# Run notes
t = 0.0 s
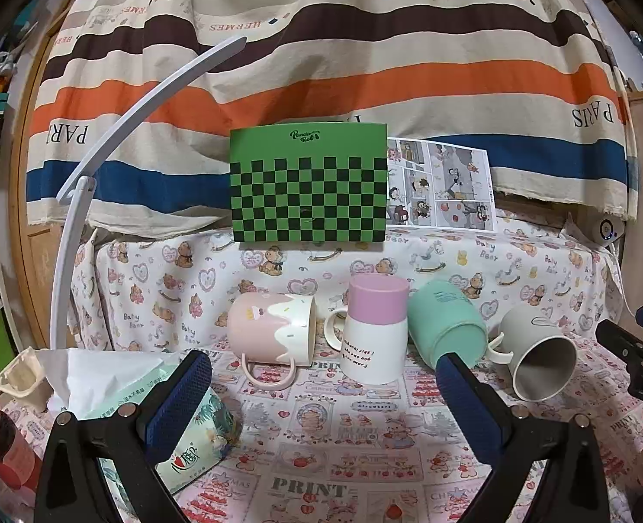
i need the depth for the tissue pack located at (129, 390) Around 0.141 m.
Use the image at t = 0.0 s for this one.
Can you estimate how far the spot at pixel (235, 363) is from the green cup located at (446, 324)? Just about 0.244 m.
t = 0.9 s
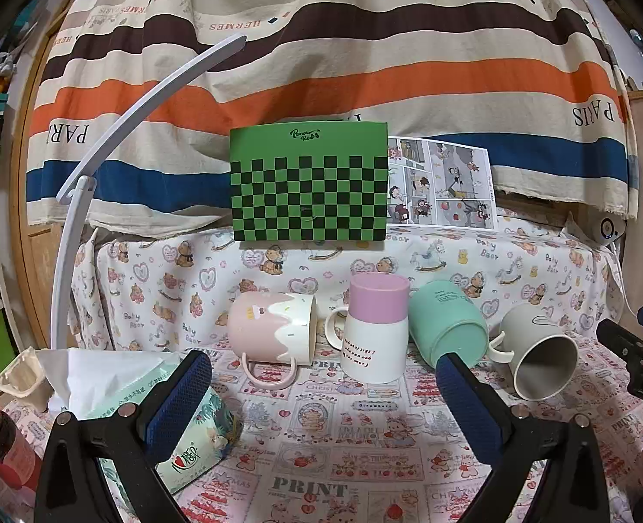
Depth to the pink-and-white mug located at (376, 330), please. Maybe 0.251 m.
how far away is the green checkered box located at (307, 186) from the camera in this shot It's 0.274 m away.
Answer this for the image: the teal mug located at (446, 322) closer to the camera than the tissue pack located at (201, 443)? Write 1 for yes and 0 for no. 0
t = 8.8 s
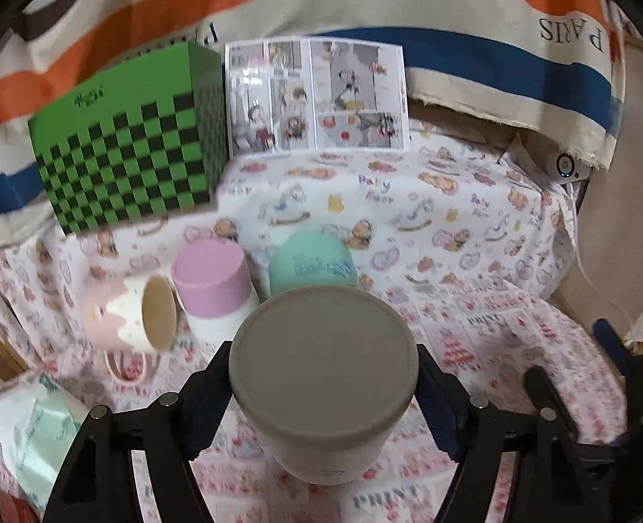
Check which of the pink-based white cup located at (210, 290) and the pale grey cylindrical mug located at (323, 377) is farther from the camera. The pink-based white cup is deeper.
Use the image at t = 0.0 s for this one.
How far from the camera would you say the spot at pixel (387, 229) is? Close to 0.362 m.
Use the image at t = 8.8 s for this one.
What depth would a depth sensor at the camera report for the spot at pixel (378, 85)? The spot at pixel (378, 85) sits about 0.280 m away.
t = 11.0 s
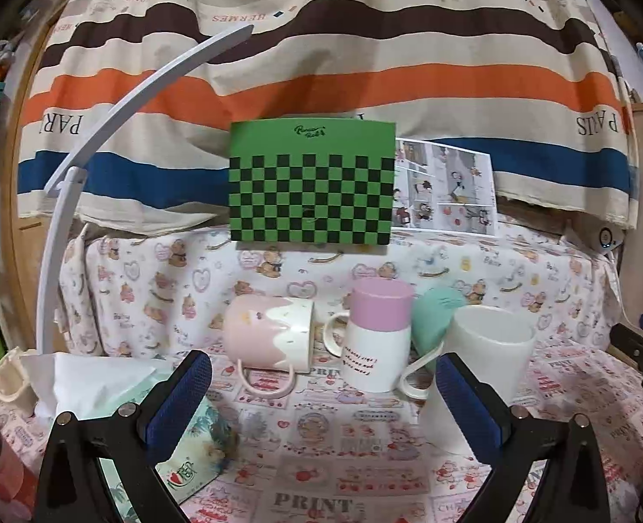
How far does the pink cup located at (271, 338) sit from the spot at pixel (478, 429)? 0.210 m or so.
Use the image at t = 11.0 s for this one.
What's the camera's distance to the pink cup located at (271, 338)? Estimated at 0.246 m.
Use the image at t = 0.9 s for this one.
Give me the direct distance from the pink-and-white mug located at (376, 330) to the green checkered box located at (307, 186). Roughly 0.164 m in a straight line.
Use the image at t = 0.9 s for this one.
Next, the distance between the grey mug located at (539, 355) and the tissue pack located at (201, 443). About 0.381 m, straight-line.
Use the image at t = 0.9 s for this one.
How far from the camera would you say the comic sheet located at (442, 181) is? Estimated at 0.390 m.
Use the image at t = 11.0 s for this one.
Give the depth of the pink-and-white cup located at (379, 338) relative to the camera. It's about 0.240 m away.
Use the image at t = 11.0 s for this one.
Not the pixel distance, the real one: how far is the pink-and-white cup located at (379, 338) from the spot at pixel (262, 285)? About 0.147 m, straight-line.
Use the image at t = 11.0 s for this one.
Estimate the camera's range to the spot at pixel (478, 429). The camera is 0.063 m from the spot at pixel (478, 429).
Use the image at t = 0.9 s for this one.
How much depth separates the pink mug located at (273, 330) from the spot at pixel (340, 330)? It's 0.066 m farther away.
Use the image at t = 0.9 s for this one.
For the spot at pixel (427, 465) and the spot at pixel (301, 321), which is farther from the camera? The spot at pixel (301, 321) is more distant.
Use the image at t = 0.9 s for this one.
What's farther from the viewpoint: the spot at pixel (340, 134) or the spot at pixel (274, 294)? It's the spot at pixel (274, 294).
